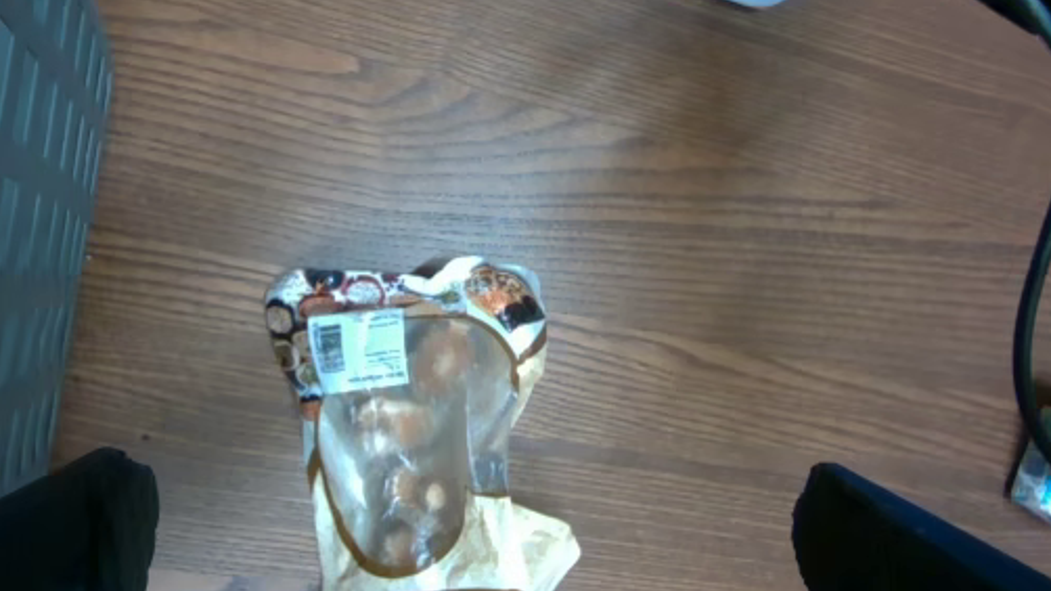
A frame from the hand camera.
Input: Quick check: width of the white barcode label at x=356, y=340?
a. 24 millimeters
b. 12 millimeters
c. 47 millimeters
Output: c
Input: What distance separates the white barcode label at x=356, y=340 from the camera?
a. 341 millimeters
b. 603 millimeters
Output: a
